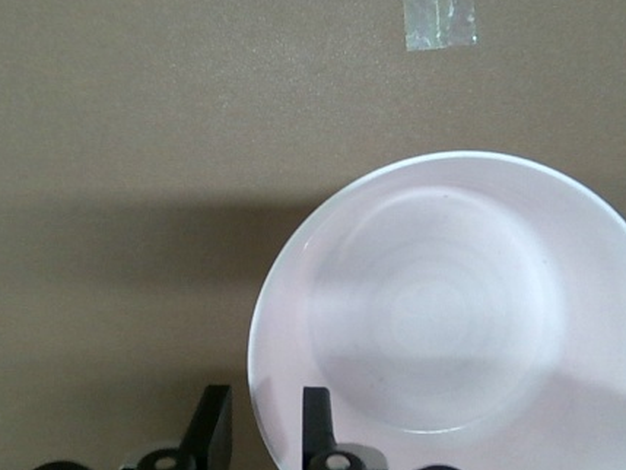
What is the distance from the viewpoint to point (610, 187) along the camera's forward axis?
19.7 centimetres

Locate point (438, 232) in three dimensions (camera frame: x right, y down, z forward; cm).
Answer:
(4.3, -0.1, 19.4)

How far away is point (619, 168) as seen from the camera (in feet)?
0.642

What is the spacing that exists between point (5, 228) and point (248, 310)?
0.298ft

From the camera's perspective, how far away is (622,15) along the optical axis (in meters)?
0.187

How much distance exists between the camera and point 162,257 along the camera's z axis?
0.199 m

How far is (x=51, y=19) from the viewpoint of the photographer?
185 mm

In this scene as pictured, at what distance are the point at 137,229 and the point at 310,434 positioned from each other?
99mm

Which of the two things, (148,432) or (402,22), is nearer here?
(402,22)

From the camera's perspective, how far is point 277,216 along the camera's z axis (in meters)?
0.197

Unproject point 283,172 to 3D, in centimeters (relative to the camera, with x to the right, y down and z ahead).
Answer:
(-1.0, -2.2, 19.5)

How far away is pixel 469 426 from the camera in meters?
0.206

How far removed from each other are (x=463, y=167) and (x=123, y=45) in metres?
0.119

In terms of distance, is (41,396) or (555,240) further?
(41,396)

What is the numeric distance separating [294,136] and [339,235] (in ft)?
0.122

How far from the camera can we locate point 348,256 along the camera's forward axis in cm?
19.6

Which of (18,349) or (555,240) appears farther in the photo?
(18,349)

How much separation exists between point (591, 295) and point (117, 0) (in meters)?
0.181

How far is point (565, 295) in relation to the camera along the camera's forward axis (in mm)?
190

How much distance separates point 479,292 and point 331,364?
5.7 cm

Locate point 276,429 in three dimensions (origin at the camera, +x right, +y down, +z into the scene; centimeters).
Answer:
(-1.1, 5.8, 17.1)
